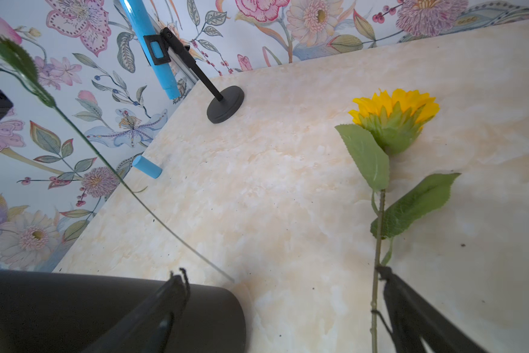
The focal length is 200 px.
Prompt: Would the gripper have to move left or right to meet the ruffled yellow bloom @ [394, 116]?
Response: right

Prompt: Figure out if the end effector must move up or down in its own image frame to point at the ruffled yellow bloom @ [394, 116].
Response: up

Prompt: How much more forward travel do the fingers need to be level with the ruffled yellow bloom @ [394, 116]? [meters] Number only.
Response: 0.141

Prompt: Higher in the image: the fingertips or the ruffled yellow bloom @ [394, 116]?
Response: the ruffled yellow bloom @ [394, 116]

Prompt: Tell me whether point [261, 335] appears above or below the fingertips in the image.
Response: below

